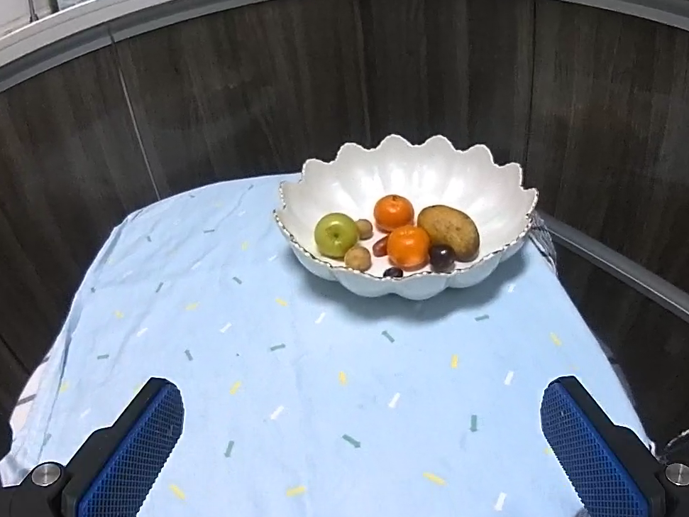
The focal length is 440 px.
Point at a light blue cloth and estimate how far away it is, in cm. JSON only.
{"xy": [360, 486], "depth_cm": 28.1}
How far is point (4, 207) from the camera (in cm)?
51.7
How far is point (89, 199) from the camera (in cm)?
61.1
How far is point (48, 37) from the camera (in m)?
0.439
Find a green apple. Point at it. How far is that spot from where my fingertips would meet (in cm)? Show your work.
Where the fingertips would meet: at (365, 373), depth ~ 12.9 cm
Green apple: at (337, 233), depth ~ 46.0 cm
Ahead = object depth - fingertip depth = 46.0 - 12.9 = 33.1 cm
Right of the fingertips ~ -2.7 cm
Down from the fingertips ~ -5.6 cm
Straight-line distance = sqrt(ahead**2 + right**2 + down**2) = sqrt(33.1**2 + (-2.7)**2 + (-5.6)**2) = 33.7 cm
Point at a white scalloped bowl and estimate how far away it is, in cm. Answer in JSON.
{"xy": [431, 175], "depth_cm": 56.6}
